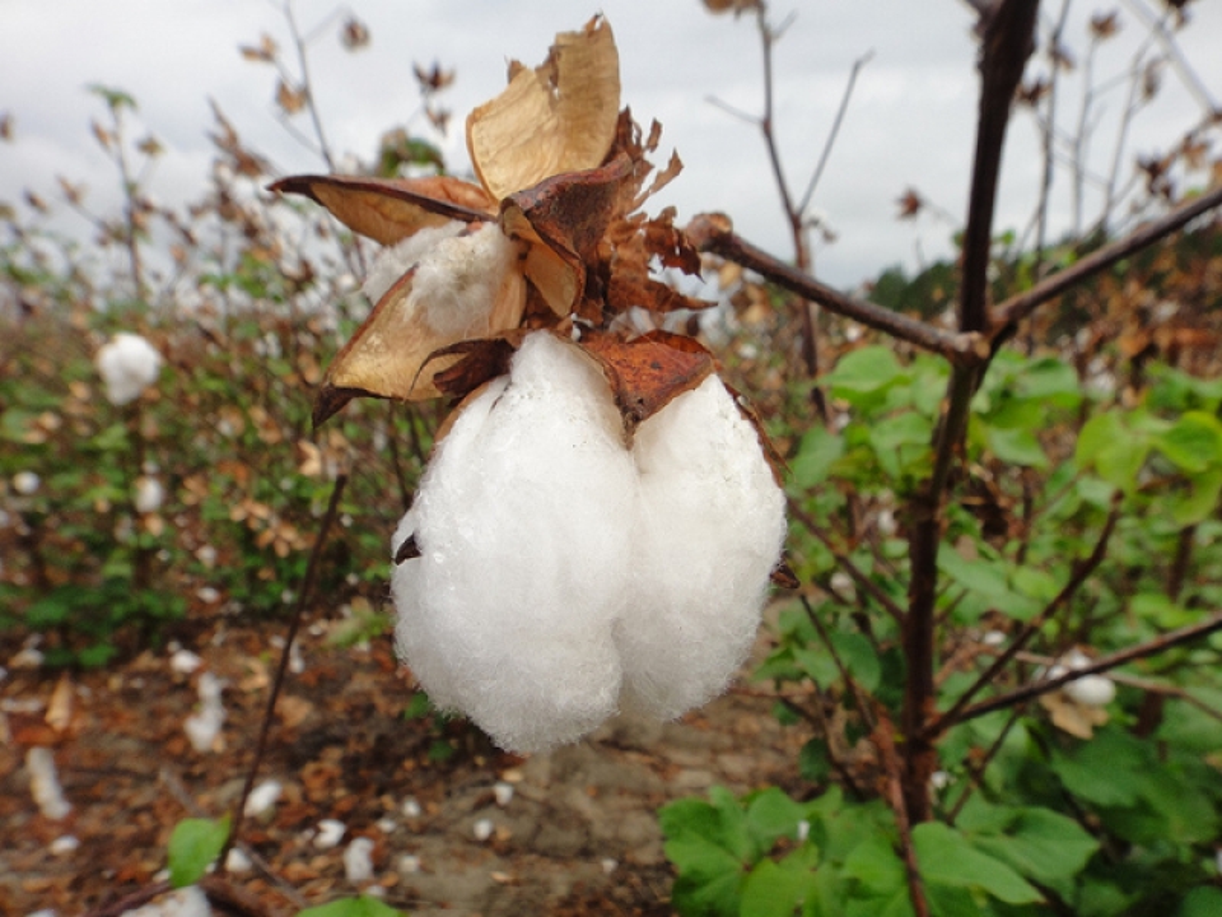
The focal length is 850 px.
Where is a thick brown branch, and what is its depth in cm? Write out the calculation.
Location: (828, 297)
Edges: (688, 226), (981, 361)
Span in pixels = √((981 − 688)² + (361 − 226)²) = 323 px
True span ≈ 5.1 cm
Depth = focal length × true span ÷ span in pixels = 850 × 5.1 ÷ 323 = 13.4 cm
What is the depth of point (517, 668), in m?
0.092
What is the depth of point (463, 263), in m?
0.102
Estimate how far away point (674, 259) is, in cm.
11.1
